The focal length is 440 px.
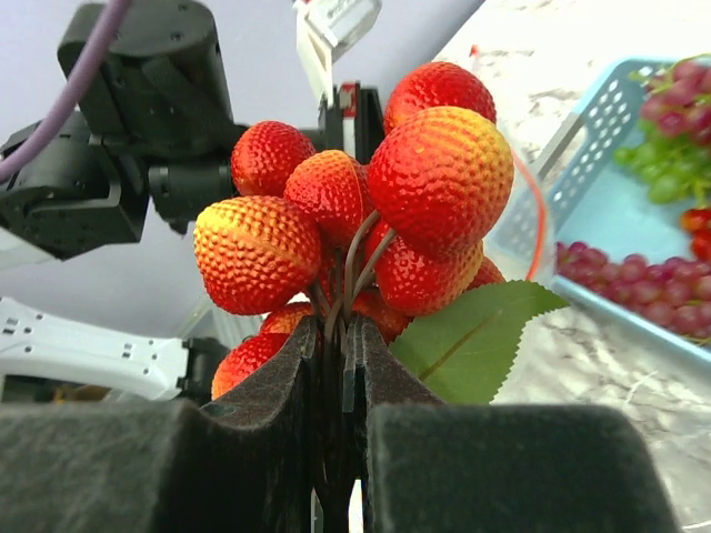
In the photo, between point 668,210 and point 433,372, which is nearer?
point 433,372

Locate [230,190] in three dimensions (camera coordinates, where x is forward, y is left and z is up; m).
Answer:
(0.261, 0.076, 0.047)

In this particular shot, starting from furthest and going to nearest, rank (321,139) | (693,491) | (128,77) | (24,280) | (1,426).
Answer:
1. (24,280)
2. (693,491)
3. (321,139)
4. (128,77)
5. (1,426)

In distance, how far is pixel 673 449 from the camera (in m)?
0.32

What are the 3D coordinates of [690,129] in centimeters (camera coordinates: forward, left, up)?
(31.9, -24.6, 10.3)

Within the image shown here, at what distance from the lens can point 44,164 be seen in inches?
9.44

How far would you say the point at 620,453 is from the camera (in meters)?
0.03

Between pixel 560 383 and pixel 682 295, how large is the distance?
0.398 ft

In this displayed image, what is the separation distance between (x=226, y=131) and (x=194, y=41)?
49mm

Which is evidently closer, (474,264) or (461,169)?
(461,169)

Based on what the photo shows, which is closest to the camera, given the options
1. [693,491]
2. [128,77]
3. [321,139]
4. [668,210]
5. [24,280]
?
[128,77]

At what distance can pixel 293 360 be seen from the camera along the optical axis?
0.10m

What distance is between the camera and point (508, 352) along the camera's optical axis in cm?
15.0

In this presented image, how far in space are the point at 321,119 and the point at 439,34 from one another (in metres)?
0.55

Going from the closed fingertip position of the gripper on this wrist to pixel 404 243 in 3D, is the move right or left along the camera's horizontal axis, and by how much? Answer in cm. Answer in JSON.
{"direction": "right", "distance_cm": 2.1}

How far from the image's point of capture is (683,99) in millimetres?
316

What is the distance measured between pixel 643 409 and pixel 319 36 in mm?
360

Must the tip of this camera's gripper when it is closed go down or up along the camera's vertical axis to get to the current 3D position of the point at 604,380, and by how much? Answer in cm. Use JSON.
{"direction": "down", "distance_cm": 7.6}

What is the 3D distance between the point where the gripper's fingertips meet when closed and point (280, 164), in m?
0.06

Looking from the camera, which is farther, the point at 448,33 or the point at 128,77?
the point at 448,33

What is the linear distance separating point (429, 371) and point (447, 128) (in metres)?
0.08

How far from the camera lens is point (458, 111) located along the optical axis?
0.366 feet

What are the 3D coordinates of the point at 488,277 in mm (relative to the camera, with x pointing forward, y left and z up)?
(157, -47, -3)

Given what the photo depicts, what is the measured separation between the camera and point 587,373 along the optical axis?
37.6cm

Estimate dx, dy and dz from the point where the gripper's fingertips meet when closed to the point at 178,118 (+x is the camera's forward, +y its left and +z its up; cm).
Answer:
(7.0, 8.4, 9.4)

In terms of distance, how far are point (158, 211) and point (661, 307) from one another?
0.36 m

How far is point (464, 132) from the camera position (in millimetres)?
108
